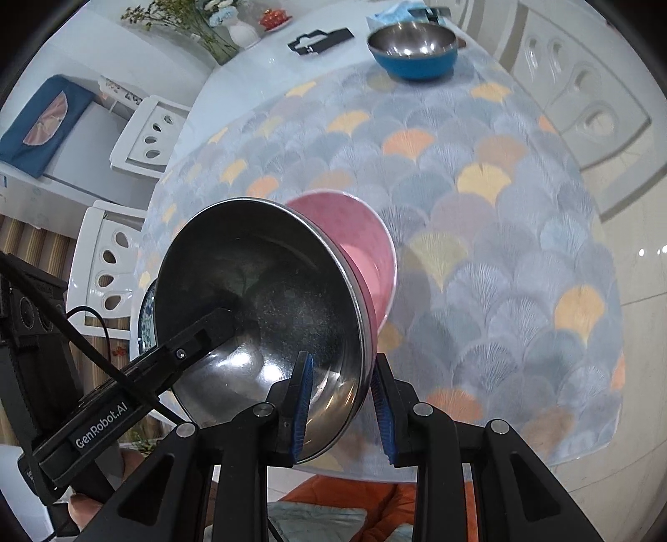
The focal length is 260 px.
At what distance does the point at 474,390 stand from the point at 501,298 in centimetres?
7.6

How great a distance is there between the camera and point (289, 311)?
0.155 metres

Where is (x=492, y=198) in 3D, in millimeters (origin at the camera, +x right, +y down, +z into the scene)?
(141, -85, 187)

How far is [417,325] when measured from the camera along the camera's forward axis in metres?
0.200

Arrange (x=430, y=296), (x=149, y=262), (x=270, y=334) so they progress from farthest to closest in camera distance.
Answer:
(x=149, y=262) → (x=430, y=296) → (x=270, y=334)

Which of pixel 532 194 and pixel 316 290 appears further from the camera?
pixel 532 194

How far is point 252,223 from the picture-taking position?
0.395ft

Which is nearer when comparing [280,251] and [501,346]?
[280,251]

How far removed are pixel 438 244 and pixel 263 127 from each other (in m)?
0.331

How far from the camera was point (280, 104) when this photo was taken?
13.24 inches

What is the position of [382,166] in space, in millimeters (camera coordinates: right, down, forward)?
(50, -131, 240)

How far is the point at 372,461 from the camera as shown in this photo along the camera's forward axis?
0.197 metres

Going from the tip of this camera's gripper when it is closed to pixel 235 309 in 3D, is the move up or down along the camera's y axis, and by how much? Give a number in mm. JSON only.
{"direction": "up", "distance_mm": 27}

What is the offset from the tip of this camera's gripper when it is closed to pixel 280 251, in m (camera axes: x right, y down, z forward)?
(-0.030, -0.060, 0.007)

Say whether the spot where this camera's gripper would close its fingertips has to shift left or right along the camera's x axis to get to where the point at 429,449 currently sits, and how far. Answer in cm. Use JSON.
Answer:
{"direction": "right", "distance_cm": 2.5}

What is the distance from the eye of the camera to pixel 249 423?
2.72 inches

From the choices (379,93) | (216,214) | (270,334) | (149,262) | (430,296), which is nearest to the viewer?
(216,214)

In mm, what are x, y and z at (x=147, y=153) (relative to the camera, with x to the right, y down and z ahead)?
(-583, -443, 561)

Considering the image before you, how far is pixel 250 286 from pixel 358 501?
0.392 meters

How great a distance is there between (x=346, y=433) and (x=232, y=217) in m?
0.198

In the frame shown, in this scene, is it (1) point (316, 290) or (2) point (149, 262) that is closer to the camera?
(1) point (316, 290)

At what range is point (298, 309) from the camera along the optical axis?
0.154m

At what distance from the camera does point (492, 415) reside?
0.523 ft

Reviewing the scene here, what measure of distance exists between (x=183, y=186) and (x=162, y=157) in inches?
14.84

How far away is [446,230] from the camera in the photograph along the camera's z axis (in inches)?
7.96

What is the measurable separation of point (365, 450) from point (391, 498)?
0.244 metres

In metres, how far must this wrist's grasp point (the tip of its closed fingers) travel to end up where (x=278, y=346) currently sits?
0.045
